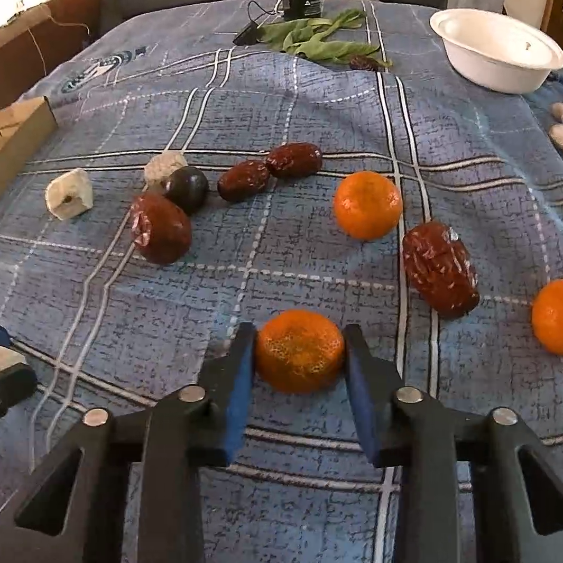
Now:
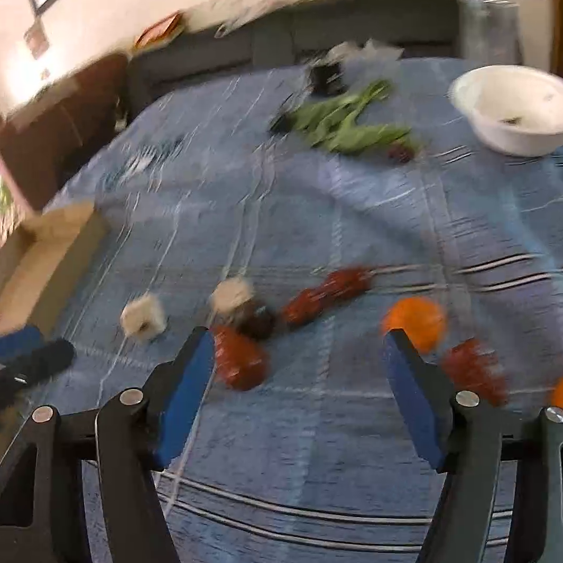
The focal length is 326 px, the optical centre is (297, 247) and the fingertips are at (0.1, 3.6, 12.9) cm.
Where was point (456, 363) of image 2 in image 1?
[418, 245]
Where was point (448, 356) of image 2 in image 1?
[407, 239]
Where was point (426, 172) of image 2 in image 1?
[390, 75]
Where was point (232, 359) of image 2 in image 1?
[151, 220]
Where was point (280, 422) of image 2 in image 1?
[197, 305]
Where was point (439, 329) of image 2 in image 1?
[396, 212]
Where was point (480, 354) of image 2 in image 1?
[445, 241]
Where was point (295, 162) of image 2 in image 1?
[253, 61]
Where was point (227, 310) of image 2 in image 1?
[156, 179]
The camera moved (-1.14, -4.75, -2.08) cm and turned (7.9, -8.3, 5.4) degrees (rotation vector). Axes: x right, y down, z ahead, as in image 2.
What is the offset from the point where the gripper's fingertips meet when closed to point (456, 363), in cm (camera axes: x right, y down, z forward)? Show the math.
Match in image 1: (418, 245)
Lens distortion: too large to triangulate
Depth ≈ 14.2 cm
Right of the camera ≈ 8.0 cm
Down from the camera ≈ 5.8 cm
From the fingertips = (right, down, depth) - fingertips = (8.0, 5.8, 14.2) - (0.1, 3.6, 12.9) = (7.9, 2.2, 1.3) cm
Between the fingers? no
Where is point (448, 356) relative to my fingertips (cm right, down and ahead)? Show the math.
Match in image 1: (407, 239)
Lens distortion: too large to triangulate
Depth ≈ 14.8 cm
Right of the camera ≈ 7.8 cm
Down from the camera ≈ 5.6 cm
From the fingertips = (right, down, depth) - fingertips = (7.8, 5.6, 14.8) - (0.1, 3.6, 12.9) = (7.7, 2.0, 1.9) cm
Between the fingers? no
